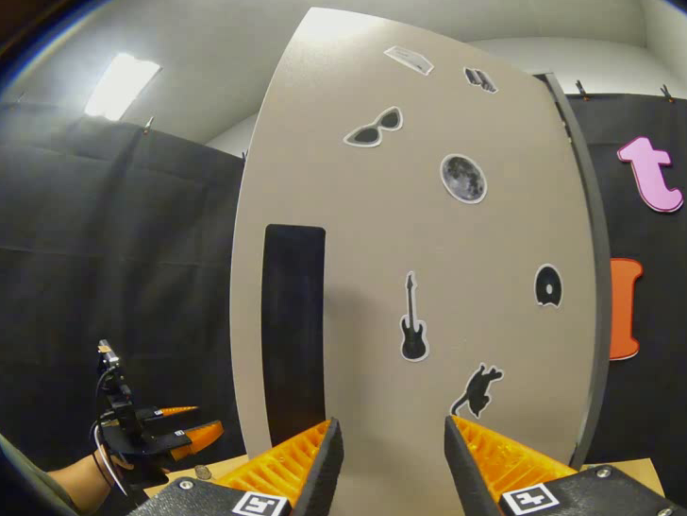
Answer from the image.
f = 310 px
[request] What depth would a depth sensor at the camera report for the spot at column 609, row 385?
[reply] about 21.5 in
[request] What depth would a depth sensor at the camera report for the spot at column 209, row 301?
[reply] about 45.5 in
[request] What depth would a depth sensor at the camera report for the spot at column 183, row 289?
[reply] about 43.3 in
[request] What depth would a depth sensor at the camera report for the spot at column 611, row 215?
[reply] about 25.4 in
